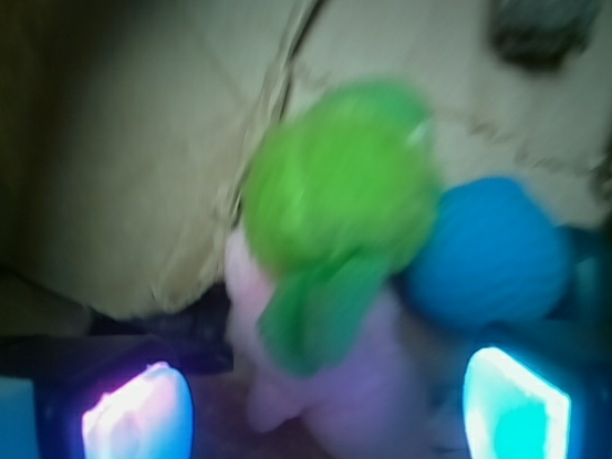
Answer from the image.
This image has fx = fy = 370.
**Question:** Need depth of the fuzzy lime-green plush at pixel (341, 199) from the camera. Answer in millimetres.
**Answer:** 66 millimetres

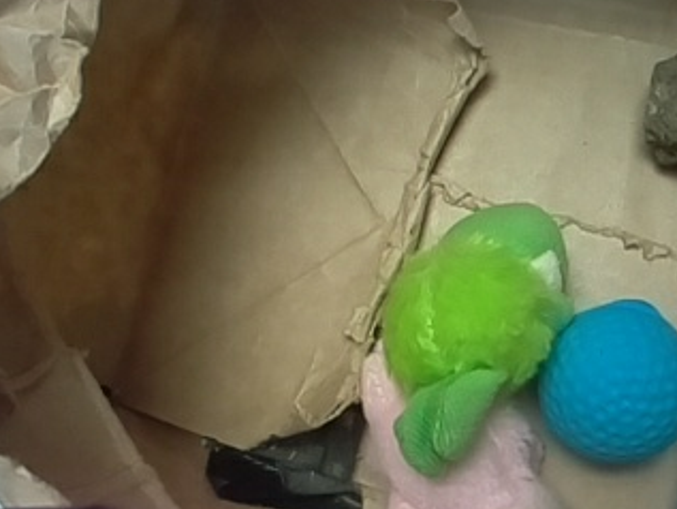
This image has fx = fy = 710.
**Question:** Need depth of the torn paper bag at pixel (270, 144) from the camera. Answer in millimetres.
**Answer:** 236 millimetres

